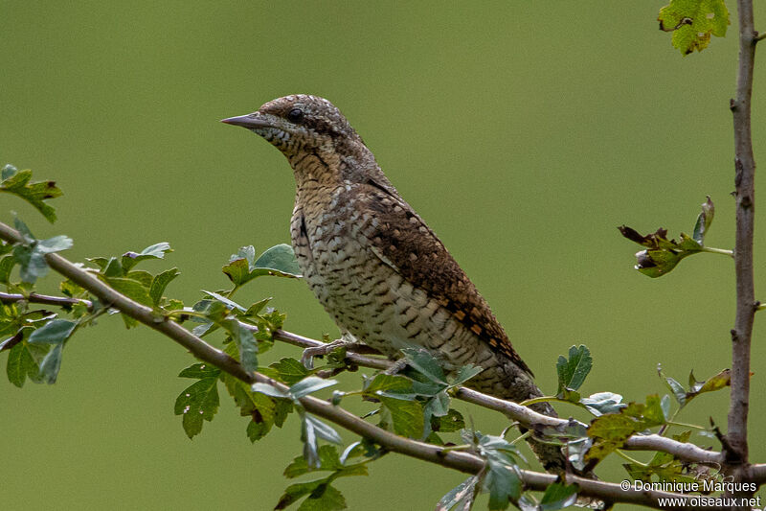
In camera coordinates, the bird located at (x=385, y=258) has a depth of 0.450 meters.
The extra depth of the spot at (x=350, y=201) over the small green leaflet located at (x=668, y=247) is 0.131 meters.
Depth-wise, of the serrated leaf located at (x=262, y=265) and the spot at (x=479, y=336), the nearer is the serrated leaf located at (x=262, y=265).
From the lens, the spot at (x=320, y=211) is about 0.456 meters away.
